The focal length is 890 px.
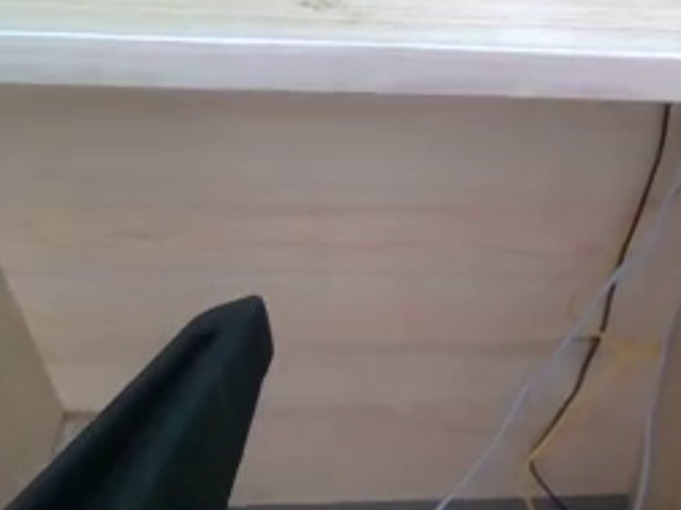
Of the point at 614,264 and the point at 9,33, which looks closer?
the point at 9,33

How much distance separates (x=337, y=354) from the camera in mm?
1137

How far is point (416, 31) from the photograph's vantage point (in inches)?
12.77

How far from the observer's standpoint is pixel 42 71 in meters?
0.33

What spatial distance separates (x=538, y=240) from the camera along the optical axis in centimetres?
99.3

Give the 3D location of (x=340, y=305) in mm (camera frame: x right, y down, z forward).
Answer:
(4, 61, 1086)

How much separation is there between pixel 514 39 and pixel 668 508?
897mm

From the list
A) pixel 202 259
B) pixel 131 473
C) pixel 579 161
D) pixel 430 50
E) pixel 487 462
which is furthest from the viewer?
pixel 487 462

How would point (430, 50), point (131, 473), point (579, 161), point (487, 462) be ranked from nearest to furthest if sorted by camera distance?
point (131, 473) < point (430, 50) < point (579, 161) < point (487, 462)

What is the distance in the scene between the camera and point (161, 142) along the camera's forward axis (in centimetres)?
96.5

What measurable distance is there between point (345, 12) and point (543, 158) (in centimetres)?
62.6

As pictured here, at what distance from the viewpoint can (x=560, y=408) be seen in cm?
117.1

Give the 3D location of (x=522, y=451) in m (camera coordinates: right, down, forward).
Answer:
(0.255, 0.279, 1.234)

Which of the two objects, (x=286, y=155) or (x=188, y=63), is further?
(x=286, y=155)

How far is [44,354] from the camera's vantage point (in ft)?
3.86

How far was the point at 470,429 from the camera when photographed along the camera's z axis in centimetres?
121.4

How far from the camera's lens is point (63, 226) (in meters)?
1.05

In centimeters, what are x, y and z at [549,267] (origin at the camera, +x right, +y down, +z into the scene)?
(24.0, 1.3, 101.8)

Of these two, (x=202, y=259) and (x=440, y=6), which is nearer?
(x=440, y=6)

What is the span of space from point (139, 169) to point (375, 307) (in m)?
0.29

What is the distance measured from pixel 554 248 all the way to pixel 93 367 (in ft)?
1.92

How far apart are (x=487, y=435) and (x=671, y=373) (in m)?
0.29

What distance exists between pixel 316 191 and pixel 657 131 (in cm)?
36.1
